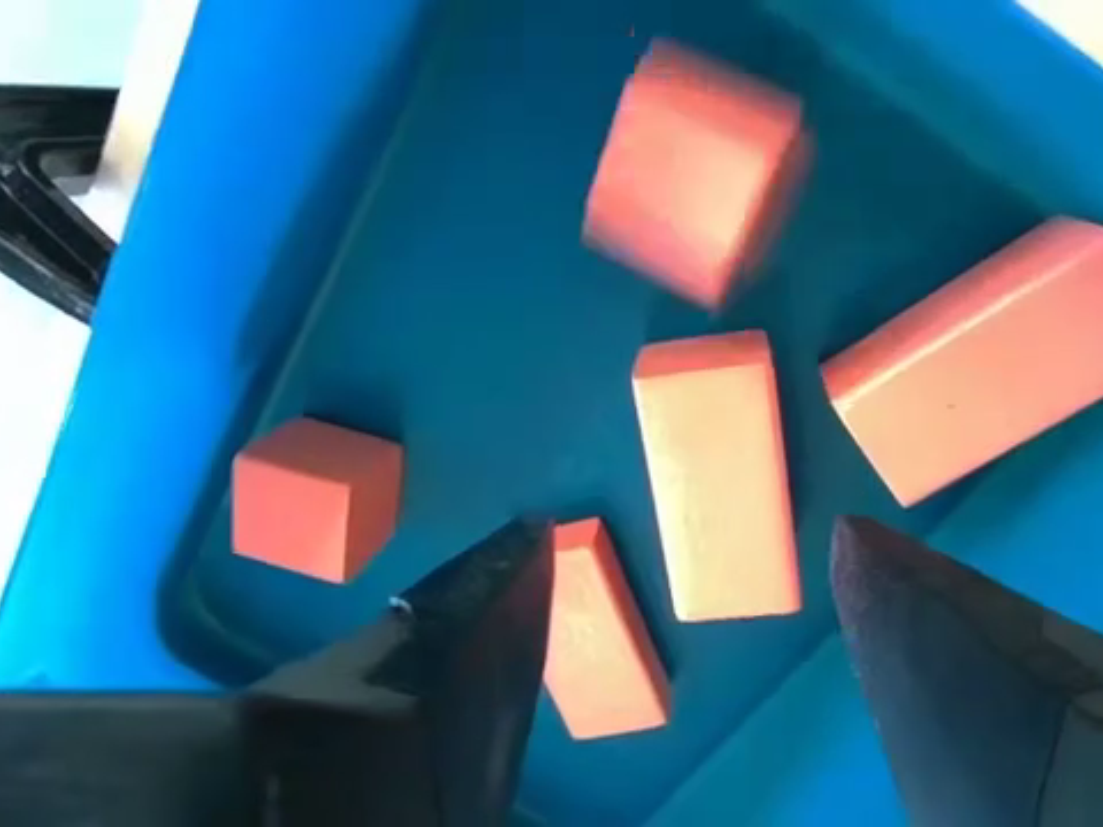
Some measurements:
<question>To find the blurred orange-red cube @ <692, 166> in the image after spotting the long bar, should I look right or left?</question>
<answer>Left</answer>
<question>If a tool must reach the blurred orange-red cube @ <692, 166> from the side not facing the long bar, is that left or right, from the camera's view?</question>
<answer>Left</answer>
